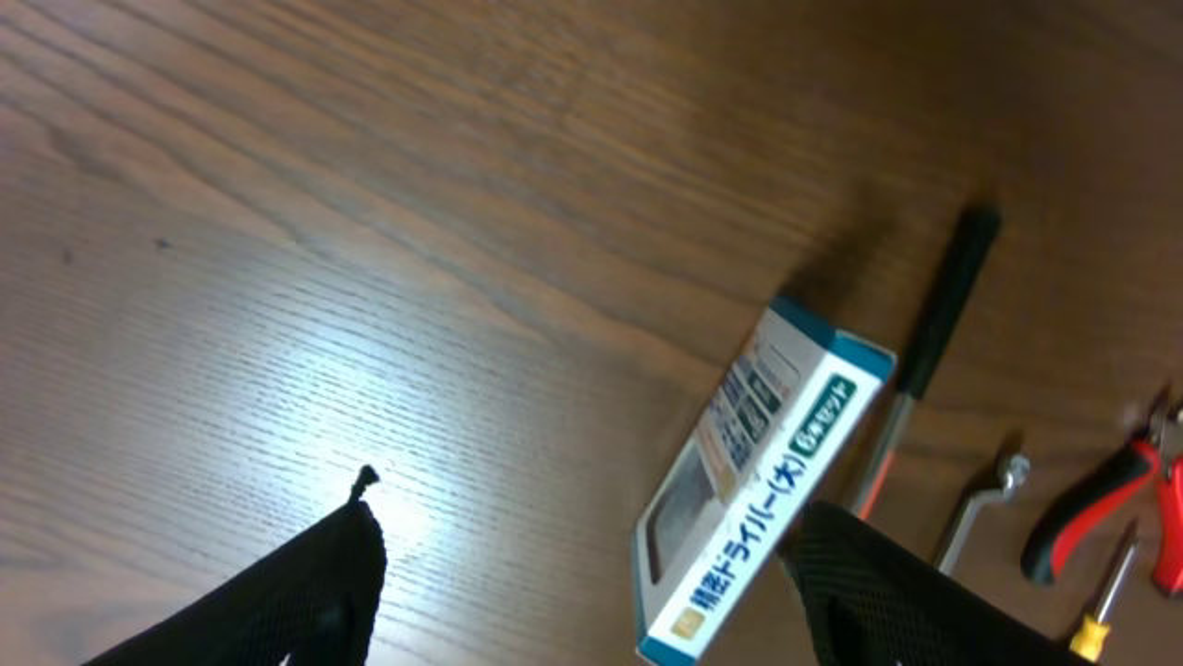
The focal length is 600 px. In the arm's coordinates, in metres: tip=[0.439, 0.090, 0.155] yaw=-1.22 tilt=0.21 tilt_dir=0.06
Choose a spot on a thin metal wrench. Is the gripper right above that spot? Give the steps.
Thin metal wrench: at (1012, 468)
Where the gripper would land: (564, 323)
Error right in the image: about 0.203 m
Error up in the image: about -0.066 m
Image right, in the arm's axes = (cos(yaw), sin(yaw)) = (cos(-1.22), sin(-1.22)) = (0.344, -0.939)
Image up, in the arm's axes = (-sin(yaw), cos(yaw)) = (0.939, 0.344)
Move = error right * image right + error up * image up = 0.203 * (0.344, -0.939) + (-0.066) * (0.939, 0.344) = (0.008, -0.213) m
Goal = tip + move = (0.439, 0.090) + (0.008, -0.213) = (0.447, -0.123) m
Distance to move = sqrt(0.008^2 + (-0.213)^2) = 0.213 m
Lined up (within 0.02 m)? 0.213 >= 0.02, so no
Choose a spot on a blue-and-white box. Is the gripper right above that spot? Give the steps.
Blue-and-white box: at (806, 376)
Where the gripper would land: (564, 323)
Error right in the image: about 0.074 m
Error up in the image: about -0.001 m
Image right, in the arm's axes = (cos(yaw), sin(yaw)) = (cos(-1.22), sin(-1.22)) = (0.344, -0.939)
Image up, in the arm's axes = (-sin(yaw), cos(yaw)) = (0.939, 0.344)
Move = error right * image right + error up * image up = 0.074 * (0.344, -0.939) + (-0.001) * (0.939, 0.344) = (0.025, -0.070) m
Goal = tip + move = (0.439, 0.090) + (0.025, -0.070) = (0.464, 0.020) m
Distance to move = sqrt(0.025^2 + (-0.070)^2) = 0.074 m
Lined up (within 0.02 m)? 0.074 >= 0.02, so no
